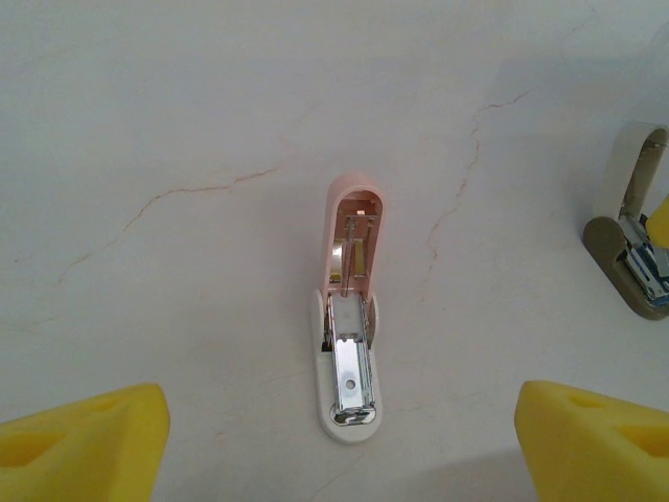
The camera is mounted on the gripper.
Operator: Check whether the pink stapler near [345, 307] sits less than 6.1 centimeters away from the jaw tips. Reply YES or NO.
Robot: NO
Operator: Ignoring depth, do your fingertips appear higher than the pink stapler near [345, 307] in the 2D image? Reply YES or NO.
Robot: NO
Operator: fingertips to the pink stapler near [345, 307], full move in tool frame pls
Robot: right: 0.2 centimeters; down: 3.1 centimeters; forward: 8.6 centimeters
